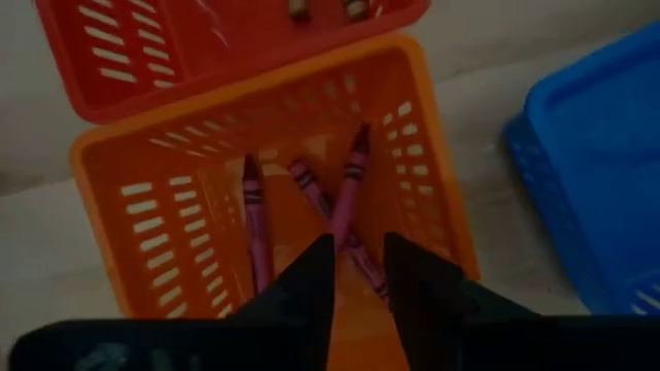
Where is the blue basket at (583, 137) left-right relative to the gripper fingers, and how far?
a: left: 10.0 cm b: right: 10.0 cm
b
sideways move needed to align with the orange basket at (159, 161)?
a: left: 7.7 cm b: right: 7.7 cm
a
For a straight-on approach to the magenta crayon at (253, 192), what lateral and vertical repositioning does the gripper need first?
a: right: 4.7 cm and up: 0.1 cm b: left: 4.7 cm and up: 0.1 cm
b
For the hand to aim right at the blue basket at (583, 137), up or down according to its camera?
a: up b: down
a
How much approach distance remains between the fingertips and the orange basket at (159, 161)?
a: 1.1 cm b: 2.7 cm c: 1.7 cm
b
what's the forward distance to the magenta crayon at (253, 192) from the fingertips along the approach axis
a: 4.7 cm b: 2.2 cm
a
